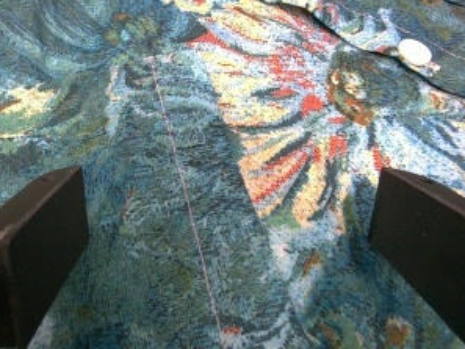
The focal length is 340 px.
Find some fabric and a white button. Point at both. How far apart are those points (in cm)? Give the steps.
Fabric: at (232, 102), depth: about 15.3 cm
White button: at (414, 50), depth: about 17.1 cm
Gap across the image: about 9.9 cm
Depth gap = 17.1 - 15.3 = 1.8 cm
Straight-line distance = sqrt(gap across the image^2 + depth gap^2) = sqrt(9.9^2 + 1.8^2) = 10.1 cm
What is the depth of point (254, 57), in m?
0.167
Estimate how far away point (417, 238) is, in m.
0.081
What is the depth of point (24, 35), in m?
0.167
